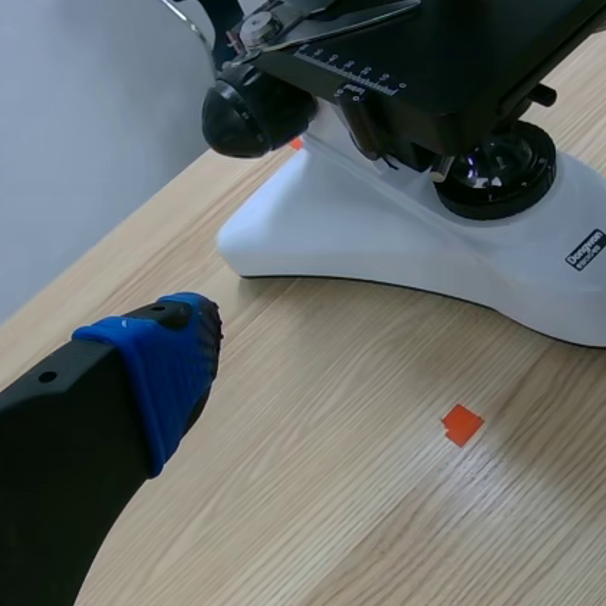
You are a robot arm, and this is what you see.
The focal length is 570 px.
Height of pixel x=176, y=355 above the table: 8.7 inches.
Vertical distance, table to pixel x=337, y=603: 0.0 inches.
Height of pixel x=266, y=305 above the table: 0.0 inches.
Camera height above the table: 11.5 inches.
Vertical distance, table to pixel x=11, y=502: 9.4 inches.
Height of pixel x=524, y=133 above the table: 3.6 inches.
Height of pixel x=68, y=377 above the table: 9.4 inches.
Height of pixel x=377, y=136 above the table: 6.7 inches.
